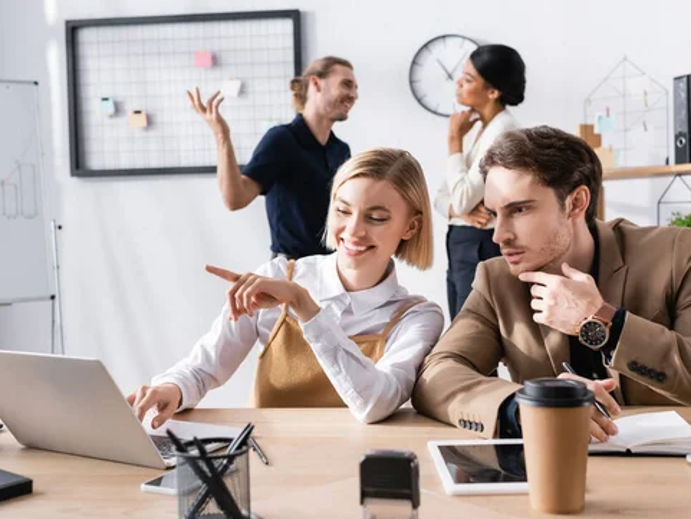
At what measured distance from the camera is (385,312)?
1.72 metres

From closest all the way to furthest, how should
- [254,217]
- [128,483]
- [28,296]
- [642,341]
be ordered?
[128,483], [642,341], [28,296], [254,217]

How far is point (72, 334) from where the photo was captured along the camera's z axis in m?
3.90

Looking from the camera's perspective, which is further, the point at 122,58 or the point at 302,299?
the point at 122,58

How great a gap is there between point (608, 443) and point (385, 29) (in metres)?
2.88

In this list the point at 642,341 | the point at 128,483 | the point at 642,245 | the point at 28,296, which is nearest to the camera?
the point at 128,483

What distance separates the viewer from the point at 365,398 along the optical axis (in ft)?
4.42

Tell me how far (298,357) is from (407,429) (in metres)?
0.41

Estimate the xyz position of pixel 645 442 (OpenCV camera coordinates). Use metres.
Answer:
(0.40, 0.24, 1.10)

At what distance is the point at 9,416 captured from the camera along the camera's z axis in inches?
47.1

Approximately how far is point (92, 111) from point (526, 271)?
111 inches

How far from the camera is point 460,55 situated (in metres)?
3.65

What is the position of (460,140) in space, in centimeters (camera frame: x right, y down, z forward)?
(41, -42, 294)

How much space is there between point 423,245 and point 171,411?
2.20 feet

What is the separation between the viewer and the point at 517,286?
1.59m

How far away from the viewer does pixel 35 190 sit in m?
3.23

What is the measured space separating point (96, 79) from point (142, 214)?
662 millimetres

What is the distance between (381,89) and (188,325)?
1397mm

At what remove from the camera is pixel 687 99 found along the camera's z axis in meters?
3.05

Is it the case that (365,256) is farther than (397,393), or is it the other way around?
(365,256)

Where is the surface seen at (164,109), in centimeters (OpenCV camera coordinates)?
(-83, -69, 379)

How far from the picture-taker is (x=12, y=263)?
125 inches
